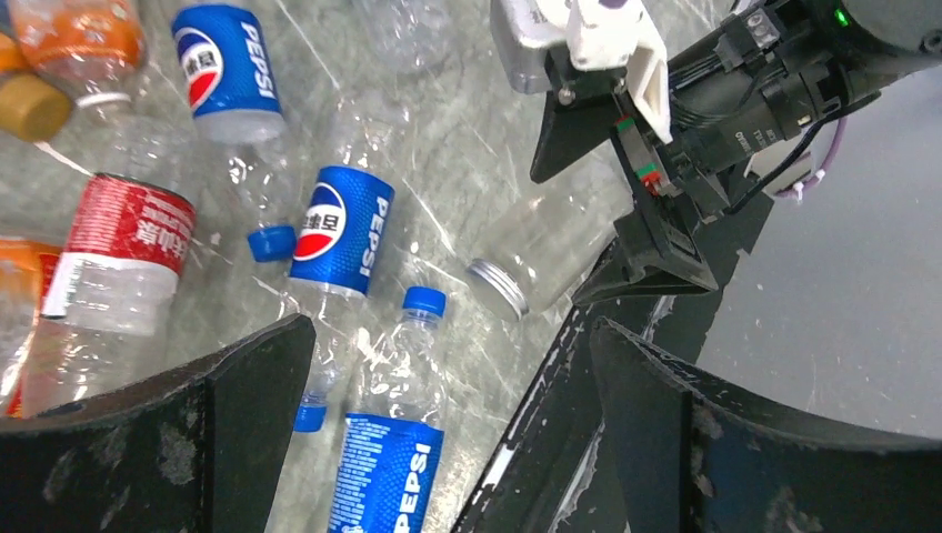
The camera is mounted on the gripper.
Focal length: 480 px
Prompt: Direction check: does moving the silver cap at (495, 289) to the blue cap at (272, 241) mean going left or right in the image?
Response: left

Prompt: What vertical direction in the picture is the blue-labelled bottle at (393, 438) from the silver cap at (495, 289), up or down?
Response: down

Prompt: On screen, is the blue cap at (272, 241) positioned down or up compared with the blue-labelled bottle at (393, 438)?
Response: up

